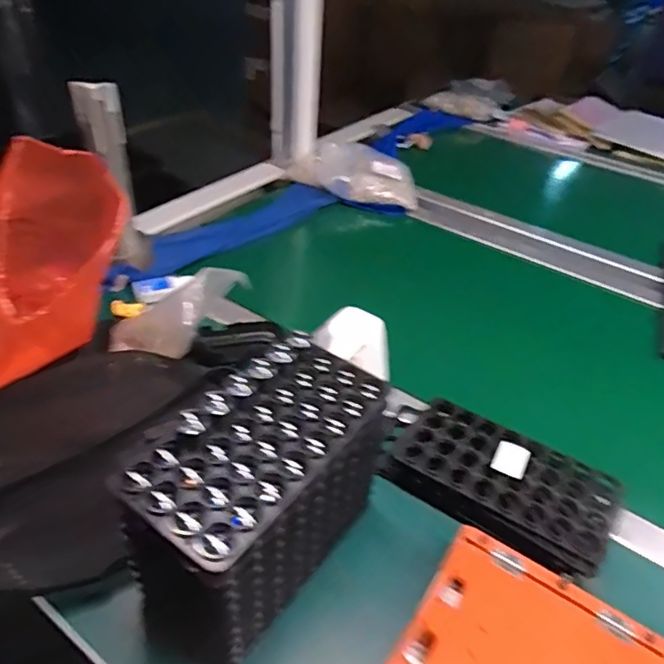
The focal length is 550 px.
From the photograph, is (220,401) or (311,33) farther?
(311,33)

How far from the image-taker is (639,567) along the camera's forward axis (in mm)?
496

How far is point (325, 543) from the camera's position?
45.3 centimetres

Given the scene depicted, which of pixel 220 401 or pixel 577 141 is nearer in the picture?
pixel 220 401

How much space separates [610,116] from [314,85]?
2.968 ft

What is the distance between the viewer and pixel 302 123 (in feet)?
3.646

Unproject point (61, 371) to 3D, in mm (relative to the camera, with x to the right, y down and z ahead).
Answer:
(-277, 41, 567)

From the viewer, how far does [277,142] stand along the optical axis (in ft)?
3.760

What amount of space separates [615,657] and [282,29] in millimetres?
1060

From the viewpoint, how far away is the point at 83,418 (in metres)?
0.538

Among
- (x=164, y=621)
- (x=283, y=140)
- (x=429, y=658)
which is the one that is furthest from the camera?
(x=283, y=140)

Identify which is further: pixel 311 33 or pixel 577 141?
pixel 577 141

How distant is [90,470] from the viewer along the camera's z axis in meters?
0.518

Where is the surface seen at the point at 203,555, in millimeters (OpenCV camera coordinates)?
(-74, 129, 318)

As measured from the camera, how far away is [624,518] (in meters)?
0.519

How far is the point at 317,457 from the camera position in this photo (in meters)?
0.381

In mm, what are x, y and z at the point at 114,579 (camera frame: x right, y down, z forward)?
(-175, 199, 445)

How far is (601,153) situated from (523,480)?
1.085m

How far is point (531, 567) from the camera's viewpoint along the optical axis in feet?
1.447

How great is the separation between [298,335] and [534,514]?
26.2 cm

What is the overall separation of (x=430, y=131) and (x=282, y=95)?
0.439 m

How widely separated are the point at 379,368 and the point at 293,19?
2.485ft

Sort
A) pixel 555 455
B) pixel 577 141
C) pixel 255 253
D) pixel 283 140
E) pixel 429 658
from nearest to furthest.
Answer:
pixel 429 658, pixel 555 455, pixel 255 253, pixel 283 140, pixel 577 141
